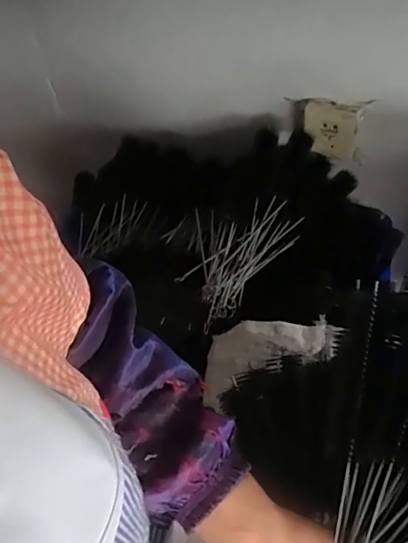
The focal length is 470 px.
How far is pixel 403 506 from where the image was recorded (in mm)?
349

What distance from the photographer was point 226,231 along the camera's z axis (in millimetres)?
696

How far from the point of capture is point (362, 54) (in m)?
0.642

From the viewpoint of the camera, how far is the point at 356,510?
0.376m

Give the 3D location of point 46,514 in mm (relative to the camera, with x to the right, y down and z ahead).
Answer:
(-56, 88, 183)

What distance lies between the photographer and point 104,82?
931 millimetres

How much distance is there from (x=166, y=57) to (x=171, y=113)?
0.117m

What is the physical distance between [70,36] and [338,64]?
51.3cm

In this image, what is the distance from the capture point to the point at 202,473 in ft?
1.140

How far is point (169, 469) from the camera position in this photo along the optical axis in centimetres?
33.9

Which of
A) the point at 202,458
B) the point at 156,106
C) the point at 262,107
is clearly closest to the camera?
the point at 202,458

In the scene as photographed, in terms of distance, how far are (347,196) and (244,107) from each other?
9.73 inches

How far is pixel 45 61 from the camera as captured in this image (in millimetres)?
938

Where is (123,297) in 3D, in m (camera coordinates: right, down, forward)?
(-0.067, 0.021, 0.408)

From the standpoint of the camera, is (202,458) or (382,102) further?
(382,102)

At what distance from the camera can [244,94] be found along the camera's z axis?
2.673 ft

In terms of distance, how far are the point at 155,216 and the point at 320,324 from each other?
1.334 feet

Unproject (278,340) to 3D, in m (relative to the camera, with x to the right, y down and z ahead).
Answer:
(0.085, 0.077, 0.534)

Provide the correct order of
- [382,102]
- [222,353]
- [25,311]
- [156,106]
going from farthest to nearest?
1. [156,106]
2. [382,102]
3. [222,353]
4. [25,311]

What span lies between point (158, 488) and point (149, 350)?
0.097 m

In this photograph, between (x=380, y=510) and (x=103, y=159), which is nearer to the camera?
(x=380, y=510)

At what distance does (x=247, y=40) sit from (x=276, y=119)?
5.89 inches

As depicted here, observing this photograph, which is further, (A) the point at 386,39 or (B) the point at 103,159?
(B) the point at 103,159
